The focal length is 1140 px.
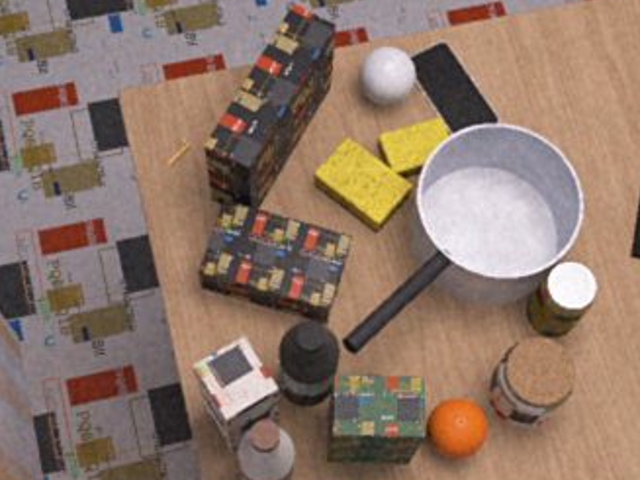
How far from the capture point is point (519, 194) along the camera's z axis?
1.484 m

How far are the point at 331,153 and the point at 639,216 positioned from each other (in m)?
0.408

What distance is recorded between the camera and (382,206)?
1437mm

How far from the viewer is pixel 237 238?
138.5 cm

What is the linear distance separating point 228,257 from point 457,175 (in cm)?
32.9

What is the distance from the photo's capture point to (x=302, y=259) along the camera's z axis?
137.8 cm

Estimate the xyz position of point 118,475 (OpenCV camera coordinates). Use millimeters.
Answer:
(-396, 462, 2240)

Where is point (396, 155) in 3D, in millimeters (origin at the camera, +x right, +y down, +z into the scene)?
(99, -108, 1472)

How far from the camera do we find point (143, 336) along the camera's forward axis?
2346 millimetres

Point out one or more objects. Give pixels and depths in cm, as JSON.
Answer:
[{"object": "jar", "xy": [531, 381], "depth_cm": 128.7}, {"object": "bottle", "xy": [308, 363], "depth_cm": 124.2}]

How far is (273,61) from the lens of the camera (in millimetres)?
1368

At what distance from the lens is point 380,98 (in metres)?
1.487

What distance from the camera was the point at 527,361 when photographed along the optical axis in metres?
1.296
